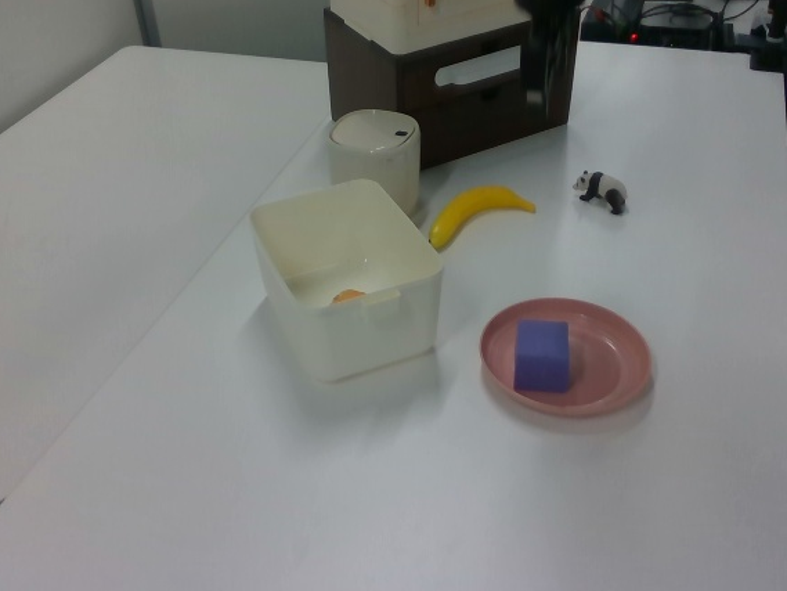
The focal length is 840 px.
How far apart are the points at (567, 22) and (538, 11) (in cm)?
6.2
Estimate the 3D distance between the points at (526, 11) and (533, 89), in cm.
7.9
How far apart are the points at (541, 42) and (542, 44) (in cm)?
0.4
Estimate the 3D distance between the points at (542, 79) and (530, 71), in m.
0.015
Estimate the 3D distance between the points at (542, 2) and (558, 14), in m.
0.021
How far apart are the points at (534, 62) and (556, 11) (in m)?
0.054
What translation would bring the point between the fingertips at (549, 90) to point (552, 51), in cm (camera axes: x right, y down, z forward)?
-1.3, -2.8, -6.7
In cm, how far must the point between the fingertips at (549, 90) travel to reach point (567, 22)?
8.6
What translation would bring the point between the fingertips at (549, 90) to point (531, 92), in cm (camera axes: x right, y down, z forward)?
-3.8, 1.7, -7.8
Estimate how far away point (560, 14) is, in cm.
85.7
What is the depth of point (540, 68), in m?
0.867
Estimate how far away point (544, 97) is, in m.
0.915
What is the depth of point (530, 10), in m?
0.865
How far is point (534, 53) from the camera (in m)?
0.860
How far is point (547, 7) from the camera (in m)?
0.854
